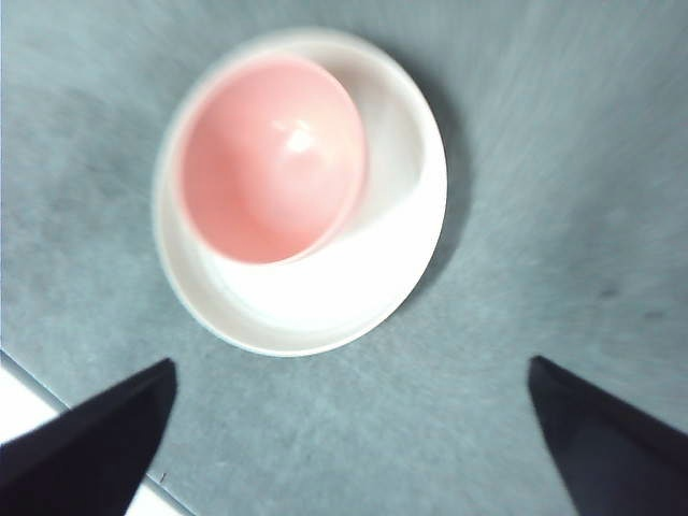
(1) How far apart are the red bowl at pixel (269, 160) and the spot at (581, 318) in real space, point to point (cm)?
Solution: About 21.4 centimeters.
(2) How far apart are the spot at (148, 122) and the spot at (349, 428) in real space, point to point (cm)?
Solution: About 27.6 centimeters.
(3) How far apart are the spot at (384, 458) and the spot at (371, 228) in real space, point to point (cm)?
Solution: About 14.0 centimeters.
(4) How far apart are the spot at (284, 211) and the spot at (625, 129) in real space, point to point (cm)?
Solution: About 20.5 centimeters.
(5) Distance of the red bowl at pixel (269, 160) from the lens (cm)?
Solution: About 32.6 centimeters.
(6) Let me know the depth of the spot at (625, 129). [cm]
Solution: About 26.4 centimeters.
